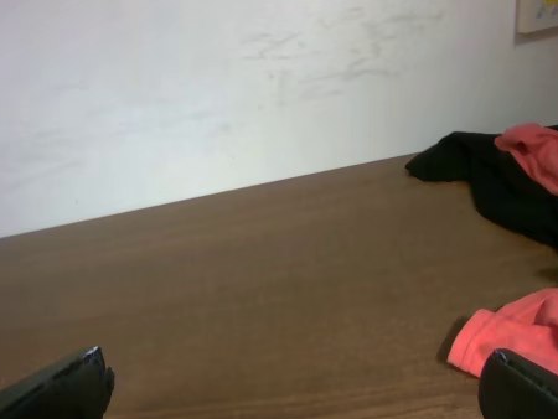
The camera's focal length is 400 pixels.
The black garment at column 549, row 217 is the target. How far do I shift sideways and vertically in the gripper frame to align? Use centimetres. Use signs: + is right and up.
[+24.0, -8.3]
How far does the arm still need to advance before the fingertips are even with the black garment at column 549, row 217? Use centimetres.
27.4
